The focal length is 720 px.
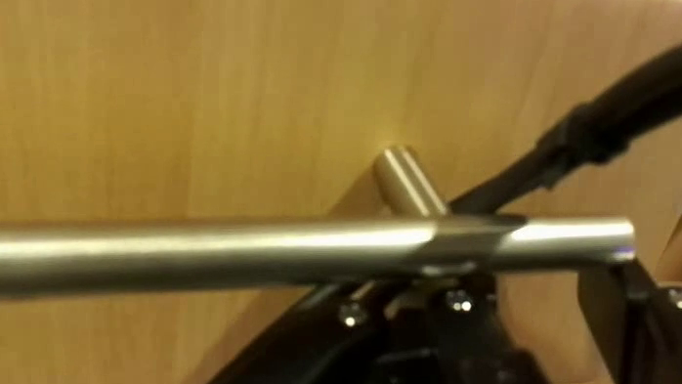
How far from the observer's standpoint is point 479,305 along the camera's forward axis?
124 millimetres

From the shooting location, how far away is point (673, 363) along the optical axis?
111 millimetres

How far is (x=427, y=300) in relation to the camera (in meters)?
0.128

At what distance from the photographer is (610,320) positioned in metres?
0.152

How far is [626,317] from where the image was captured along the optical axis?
137 millimetres

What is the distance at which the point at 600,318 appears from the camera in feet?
0.519

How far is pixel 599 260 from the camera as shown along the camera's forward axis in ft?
0.458

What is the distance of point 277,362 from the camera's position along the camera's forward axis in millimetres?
109

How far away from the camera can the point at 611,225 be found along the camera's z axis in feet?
0.459
